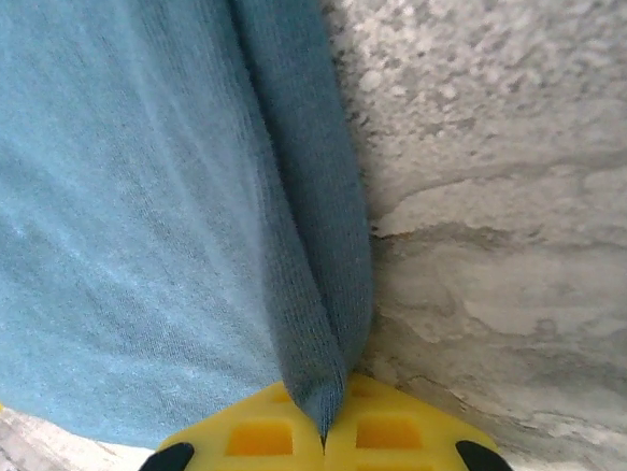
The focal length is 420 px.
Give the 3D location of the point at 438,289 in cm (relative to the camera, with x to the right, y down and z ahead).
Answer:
(2.0, 0.9, 6.8)

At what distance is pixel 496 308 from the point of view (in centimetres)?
6.4

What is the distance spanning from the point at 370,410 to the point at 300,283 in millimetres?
27

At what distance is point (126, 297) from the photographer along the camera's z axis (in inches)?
4.27

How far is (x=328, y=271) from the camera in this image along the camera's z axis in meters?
0.069

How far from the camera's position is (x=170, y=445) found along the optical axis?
0.210ft

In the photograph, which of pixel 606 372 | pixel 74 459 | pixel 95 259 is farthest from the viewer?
pixel 74 459

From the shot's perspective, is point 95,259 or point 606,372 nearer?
point 606,372

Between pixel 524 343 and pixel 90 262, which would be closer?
pixel 524 343

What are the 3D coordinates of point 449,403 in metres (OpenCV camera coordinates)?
(0.026, 0.032, 0.080)

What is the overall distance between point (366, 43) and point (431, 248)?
0.031 metres

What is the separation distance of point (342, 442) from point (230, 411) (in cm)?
2.2

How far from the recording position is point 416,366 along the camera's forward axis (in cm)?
7.9

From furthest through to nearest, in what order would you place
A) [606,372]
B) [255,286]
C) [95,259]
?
1. [95,259]
2. [255,286]
3. [606,372]

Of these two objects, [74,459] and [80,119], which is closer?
[80,119]

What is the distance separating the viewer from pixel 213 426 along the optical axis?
69 millimetres

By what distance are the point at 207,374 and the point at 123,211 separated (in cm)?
4.6

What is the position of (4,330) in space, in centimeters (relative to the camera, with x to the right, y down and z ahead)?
(-10.5, 3.2, 14.3)

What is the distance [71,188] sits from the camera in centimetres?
9.8

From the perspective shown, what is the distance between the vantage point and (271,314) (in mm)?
70

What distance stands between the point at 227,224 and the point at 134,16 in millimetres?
36

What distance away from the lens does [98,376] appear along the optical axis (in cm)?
13.0
